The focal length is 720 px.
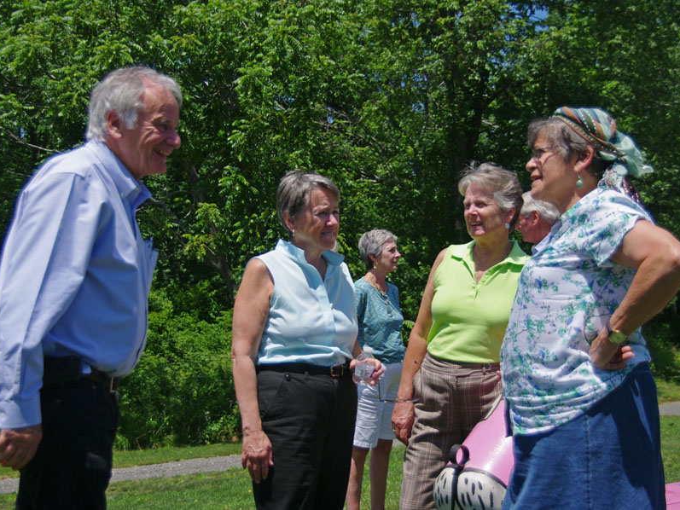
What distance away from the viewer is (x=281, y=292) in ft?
10.3

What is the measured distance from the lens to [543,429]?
237 cm

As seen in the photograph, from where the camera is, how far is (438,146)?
16171 millimetres

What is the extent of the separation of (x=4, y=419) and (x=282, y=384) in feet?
4.20

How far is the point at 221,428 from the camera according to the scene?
39.7ft

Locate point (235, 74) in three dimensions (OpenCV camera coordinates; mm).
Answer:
(-1892, -3254, 12960)

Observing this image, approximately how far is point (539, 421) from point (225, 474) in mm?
6666

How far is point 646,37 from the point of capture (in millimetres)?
16804

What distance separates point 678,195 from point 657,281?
1655cm

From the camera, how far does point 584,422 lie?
7.54ft

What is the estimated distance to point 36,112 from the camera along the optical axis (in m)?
15.9

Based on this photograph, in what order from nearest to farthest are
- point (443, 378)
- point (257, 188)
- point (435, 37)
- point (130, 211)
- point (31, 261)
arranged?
1. point (31, 261)
2. point (130, 211)
3. point (443, 378)
4. point (257, 188)
5. point (435, 37)

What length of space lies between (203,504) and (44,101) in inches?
388

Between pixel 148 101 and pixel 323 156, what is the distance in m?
12.4

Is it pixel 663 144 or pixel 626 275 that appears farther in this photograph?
pixel 663 144

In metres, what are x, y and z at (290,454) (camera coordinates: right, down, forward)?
(-0.21, 0.83, 2.98)

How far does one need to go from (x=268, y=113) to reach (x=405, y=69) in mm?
4067

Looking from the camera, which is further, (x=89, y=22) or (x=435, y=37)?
(x=435, y=37)

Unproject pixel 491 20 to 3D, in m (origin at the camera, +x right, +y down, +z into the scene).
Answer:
(3.03, -4.70, 14.38)

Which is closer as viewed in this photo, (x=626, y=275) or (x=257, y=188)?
(x=626, y=275)

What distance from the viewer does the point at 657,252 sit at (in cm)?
219

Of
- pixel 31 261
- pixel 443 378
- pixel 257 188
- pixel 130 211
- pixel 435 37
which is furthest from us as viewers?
pixel 435 37

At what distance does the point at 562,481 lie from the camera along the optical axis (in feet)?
7.58
